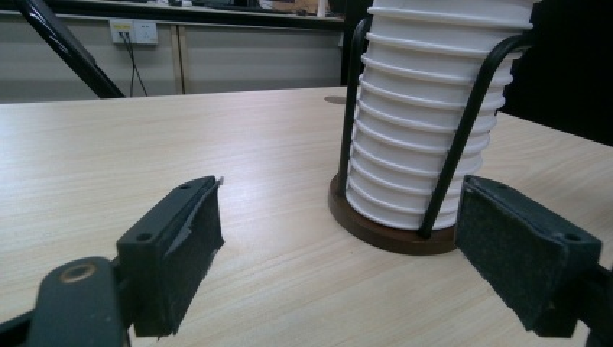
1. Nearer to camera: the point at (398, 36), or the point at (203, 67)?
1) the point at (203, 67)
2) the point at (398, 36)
2) the point at (398, 36)
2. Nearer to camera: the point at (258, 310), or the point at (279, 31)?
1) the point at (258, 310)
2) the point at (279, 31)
1) the point at (258, 310)
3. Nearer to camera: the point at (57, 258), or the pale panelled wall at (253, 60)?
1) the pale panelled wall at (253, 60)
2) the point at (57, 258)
2) the point at (57, 258)
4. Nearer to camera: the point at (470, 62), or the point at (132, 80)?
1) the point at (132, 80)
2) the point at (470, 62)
2) the point at (470, 62)
